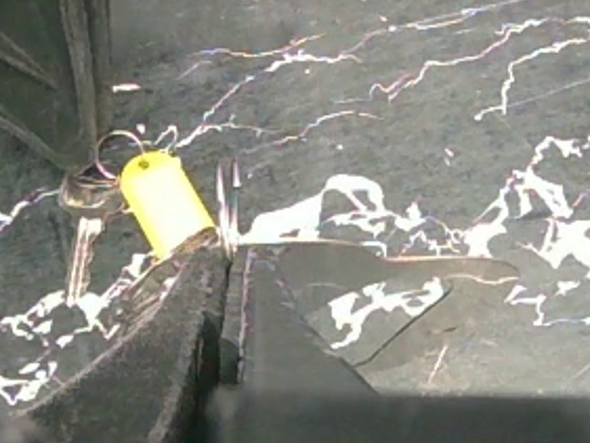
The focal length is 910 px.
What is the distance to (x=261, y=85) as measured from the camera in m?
0.34

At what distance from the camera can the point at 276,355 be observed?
0.10 meters

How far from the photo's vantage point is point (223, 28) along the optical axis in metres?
0.34

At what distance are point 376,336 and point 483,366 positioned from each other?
3.6 cm

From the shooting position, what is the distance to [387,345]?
304 mm

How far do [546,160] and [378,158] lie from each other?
59 mm

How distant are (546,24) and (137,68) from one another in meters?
0.16

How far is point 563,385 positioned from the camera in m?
0.30

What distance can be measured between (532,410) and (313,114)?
30.1 centimetres

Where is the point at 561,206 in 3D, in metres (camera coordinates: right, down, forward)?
(0.092, -0.005, 0.317)

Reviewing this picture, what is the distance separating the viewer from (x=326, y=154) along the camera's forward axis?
32.7 cm

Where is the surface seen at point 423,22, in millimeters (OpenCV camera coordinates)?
(49, -76, 343)

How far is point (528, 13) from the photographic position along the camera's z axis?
0.34 m

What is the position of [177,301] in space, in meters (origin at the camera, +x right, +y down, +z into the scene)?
(-0.015, 0.010, 0.117)

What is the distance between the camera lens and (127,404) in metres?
0.08

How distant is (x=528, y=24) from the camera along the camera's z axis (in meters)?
0.34

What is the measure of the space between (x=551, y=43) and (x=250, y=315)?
0.26 meters

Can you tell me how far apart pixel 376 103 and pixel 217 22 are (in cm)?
7.0
